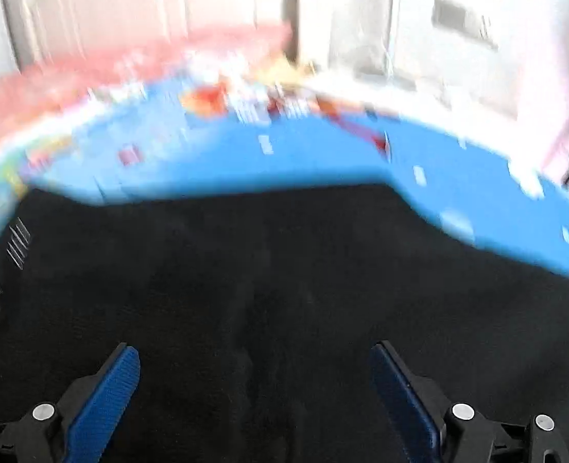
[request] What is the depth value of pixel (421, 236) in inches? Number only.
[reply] 8.3
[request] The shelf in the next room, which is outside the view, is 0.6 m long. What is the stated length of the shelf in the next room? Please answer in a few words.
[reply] 0.6 m
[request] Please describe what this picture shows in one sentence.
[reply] A piece of black fabric lies spread out on a mostly blue surface with a multicoloured pattern, in front of a blurred, pale background.
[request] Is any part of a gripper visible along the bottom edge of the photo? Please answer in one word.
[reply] Yes
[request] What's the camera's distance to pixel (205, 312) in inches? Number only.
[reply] 7.5
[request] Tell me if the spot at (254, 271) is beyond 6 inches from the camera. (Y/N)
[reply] Y
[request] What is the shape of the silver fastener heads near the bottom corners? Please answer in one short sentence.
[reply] The silver fastener heads are round.
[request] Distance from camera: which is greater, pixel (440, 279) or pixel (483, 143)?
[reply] pixel (483, 143)
